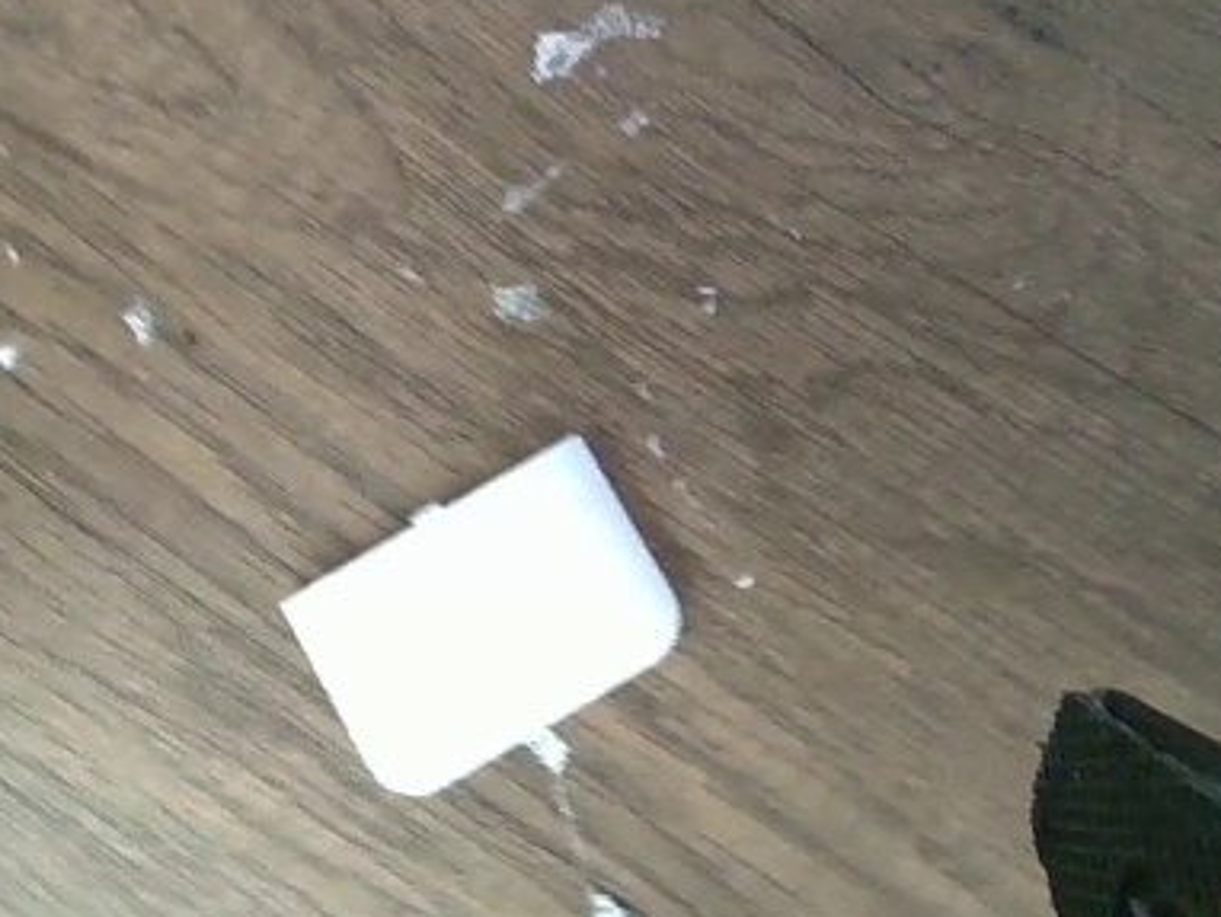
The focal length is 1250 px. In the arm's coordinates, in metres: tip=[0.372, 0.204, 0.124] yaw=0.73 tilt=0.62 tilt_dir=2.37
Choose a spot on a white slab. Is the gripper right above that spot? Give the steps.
White slab: pixel (519, 599)
Where the gripper would land: (495, 662)
Offset right in the image ~ 0.004 m
Offset up in the image ~ 0.009 m
Image right, in the arm's axes = (cos(yaw), sin(yaw)) = (cos(0.73), sin(0.73)) = (0.745, 0.667)
Image up, in the arm's axes = (-sin(yaw), cos(yaw)) = (-0.667, 0.745)
Move = offset right * image right + offset up * image up = 0.004 * (0.745, 0.667) + 0.009 * (-0.667, 0.745) = (-0.003, 0.009) m
New position = tip + move = (0.372, 0.204) + (-0.003, 0.009) = (0.369, 0.213) m
Distance to move = sqrt((-0.003)**2 + 0.009**2) = 0.009 m
Lined up (within 0.02 m)? 0.009 < 0.02, so yes
